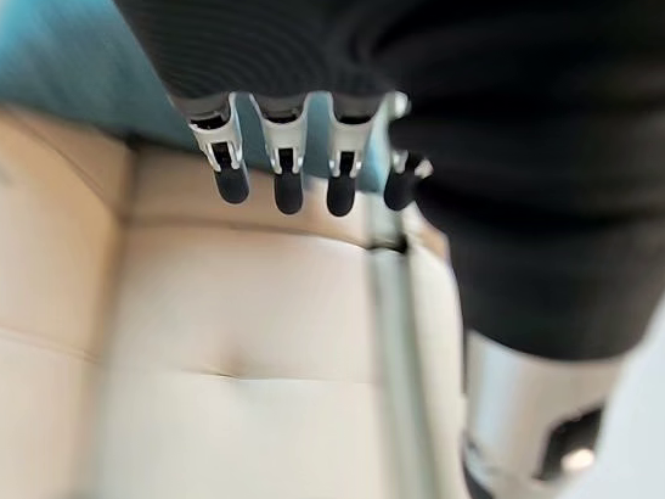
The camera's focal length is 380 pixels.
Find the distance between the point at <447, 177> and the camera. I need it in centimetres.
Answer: 6.4 cm
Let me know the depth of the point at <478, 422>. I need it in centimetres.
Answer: 7.6 cm
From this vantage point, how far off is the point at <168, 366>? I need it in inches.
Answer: 17.7 in
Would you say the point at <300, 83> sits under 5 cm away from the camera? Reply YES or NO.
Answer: NO
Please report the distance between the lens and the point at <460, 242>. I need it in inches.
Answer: 2.6 in
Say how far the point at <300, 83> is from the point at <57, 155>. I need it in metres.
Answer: 0.407 m
